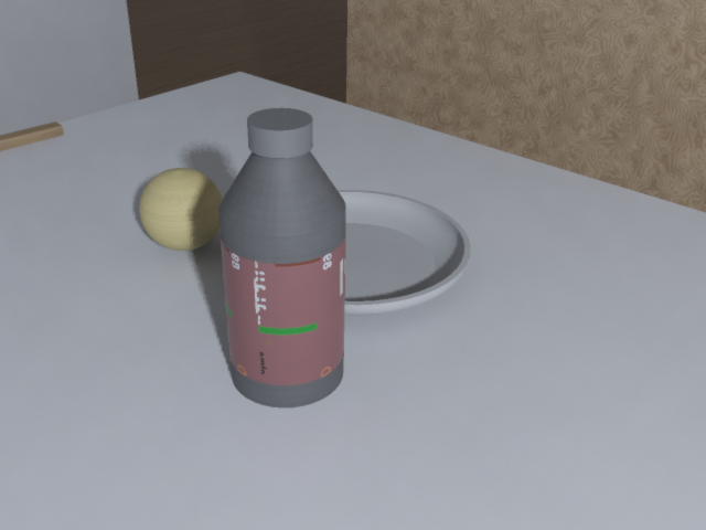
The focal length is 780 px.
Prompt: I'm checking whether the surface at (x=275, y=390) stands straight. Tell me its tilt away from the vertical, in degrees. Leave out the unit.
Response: 0

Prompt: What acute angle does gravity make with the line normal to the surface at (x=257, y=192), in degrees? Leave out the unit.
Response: 58

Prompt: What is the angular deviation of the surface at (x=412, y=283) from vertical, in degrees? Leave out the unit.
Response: 90

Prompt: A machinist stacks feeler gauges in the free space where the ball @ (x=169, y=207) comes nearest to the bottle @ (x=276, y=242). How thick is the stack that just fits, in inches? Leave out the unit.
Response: 4

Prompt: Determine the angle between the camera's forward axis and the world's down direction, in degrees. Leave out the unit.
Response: 59

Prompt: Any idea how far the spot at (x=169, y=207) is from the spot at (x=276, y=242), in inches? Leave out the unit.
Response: 7

